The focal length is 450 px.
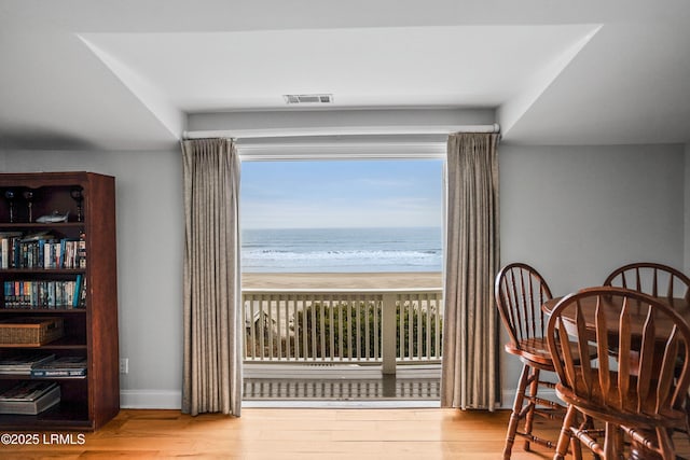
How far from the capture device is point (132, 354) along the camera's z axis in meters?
3.39

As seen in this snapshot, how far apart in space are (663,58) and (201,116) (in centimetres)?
286

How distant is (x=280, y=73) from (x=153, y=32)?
0.77 m

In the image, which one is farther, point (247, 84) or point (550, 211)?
point (550, 211)

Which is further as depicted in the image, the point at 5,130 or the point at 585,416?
the point at 5,130

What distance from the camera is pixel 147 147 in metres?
3.30

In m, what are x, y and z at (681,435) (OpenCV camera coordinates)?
(2.20, 1.34, 2.95)

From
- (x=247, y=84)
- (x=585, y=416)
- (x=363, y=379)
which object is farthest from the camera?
(x=363, y=379)

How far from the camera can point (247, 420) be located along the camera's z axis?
318 centimetres

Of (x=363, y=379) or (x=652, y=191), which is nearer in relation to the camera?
(x=652, y=191)

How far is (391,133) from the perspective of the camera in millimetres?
3256

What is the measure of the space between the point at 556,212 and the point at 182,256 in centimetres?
279

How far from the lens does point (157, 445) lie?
2.85 m

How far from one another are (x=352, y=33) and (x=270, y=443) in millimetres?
2443

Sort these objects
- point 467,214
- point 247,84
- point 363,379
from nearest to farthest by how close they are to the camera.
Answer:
point 247,84 < point 467,214 < point 363,379

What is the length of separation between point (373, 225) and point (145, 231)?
534 cm

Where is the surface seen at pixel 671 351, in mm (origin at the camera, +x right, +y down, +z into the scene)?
(1193, 445, 1650)

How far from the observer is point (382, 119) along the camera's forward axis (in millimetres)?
3309

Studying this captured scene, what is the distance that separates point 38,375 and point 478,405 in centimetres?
305

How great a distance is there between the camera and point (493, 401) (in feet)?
10.6

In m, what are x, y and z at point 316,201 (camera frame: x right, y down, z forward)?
(-0.54, -0.53, 8.49)

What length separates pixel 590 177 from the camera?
131 inches

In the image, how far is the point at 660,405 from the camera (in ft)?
5.60
